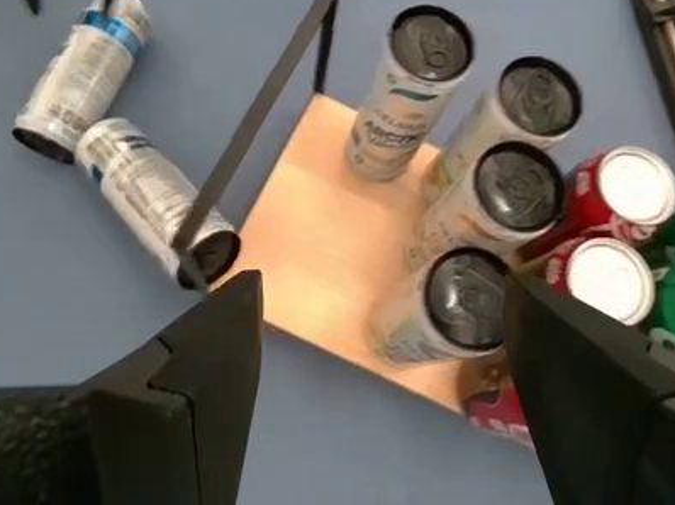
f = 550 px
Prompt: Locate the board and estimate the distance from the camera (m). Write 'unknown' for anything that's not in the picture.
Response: x=321, y=217, 0.45 m

